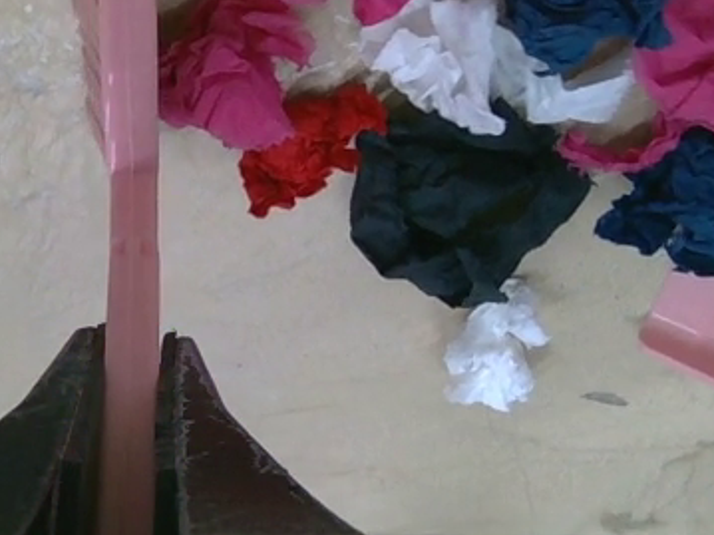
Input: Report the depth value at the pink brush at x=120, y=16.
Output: About 0.134 meters.
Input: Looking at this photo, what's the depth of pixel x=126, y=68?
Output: About 0.136 meters.
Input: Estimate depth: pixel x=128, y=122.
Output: About 0.141 meters.
